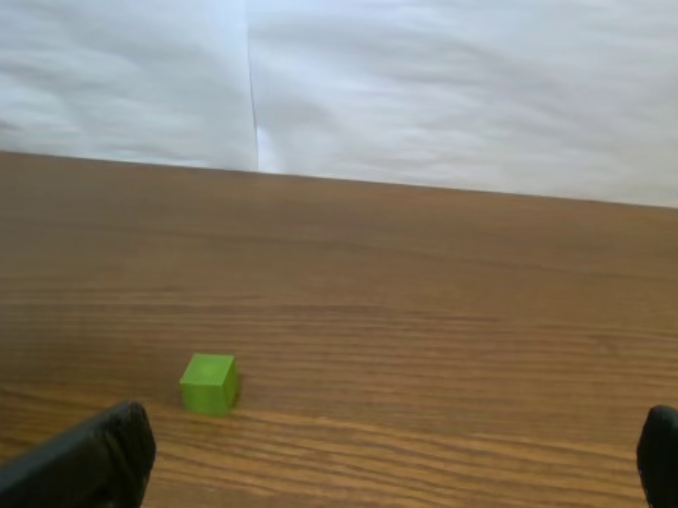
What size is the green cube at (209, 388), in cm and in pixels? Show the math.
Physical size ≈ 3.7 cm
Edges: (209, 355), (209, 414)
Size in the image = 414 - 355 = 59 px
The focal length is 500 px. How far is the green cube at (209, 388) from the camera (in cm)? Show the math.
Depth = focal length × physical size / size in the image = 500 × 3.7 / 59 = 31.4 cm
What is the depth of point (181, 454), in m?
0.289
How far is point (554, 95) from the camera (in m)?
0.559
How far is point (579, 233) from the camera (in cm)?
55.4
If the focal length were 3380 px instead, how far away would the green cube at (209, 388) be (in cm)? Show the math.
Depth = focal length × physical size / size in the image = 3380 × 3.7 / 59 = 212.0 cm
